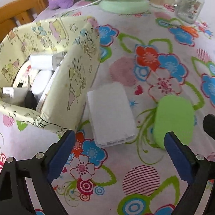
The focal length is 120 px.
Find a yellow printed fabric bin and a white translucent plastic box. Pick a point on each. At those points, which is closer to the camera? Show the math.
Yellow printed fabric bin: pixel (40, 71), depth ≈ 18.5 cm
White translucent plastic box: pixel (111, 116), depth ≈ 15.3 cm
Comparison: 15.3 < 18.5
Closer: white translucent plastic box
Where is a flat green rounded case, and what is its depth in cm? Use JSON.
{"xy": [174, 120], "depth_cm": 17.6}
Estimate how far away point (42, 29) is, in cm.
15.0
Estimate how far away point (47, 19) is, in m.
0.137
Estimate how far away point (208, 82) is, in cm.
21.3
